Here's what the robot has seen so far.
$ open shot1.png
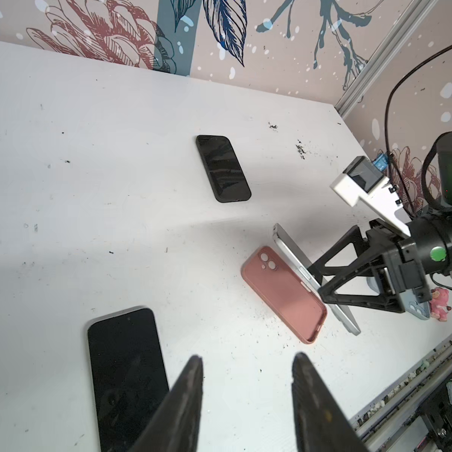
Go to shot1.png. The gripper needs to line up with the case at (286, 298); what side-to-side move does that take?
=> Looks like 69 millimeters right.
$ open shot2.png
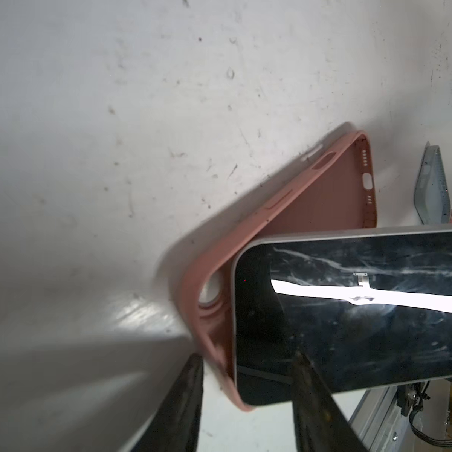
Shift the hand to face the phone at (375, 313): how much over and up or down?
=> I'd say 57 millimeters right and 4 millimeters up.
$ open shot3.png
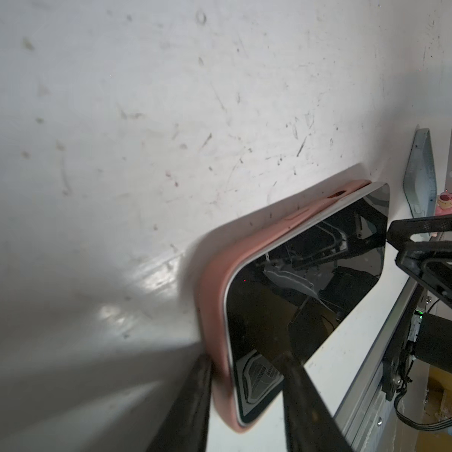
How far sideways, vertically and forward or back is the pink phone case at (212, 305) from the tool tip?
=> To get to the pink phone case at (212, 305): 11 millimeters left, 26 millimeters up and 3 millimeters forward.
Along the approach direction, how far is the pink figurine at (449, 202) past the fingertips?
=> Still 286 millimeters.
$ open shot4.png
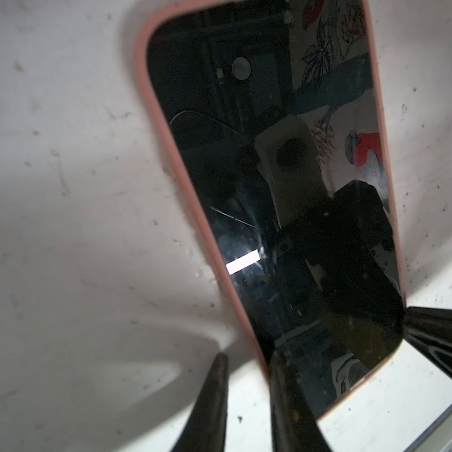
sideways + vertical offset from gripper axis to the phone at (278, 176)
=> I'd say 12 millimeters right and 62 millimeters up.
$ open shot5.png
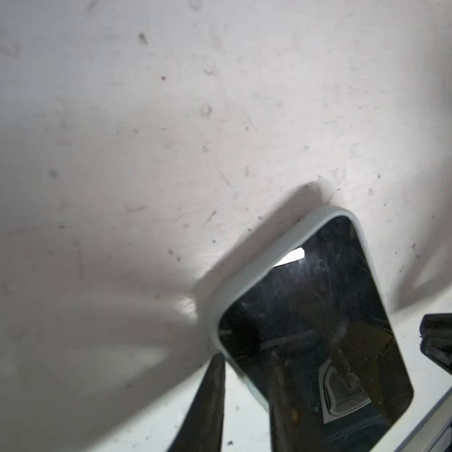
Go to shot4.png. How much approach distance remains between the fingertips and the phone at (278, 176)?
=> About 22 millimeters along the axis.
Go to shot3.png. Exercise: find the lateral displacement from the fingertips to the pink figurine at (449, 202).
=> Best guess: 308 millimeters right.
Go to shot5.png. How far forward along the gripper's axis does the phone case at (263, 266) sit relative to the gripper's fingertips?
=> 15 millimeters from the fingertips.
